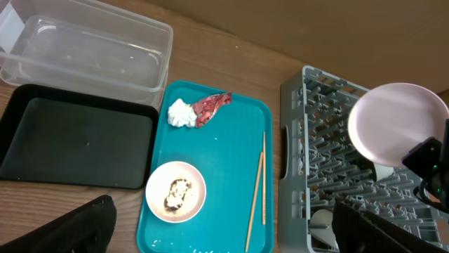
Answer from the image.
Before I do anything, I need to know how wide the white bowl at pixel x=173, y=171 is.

0.121 m

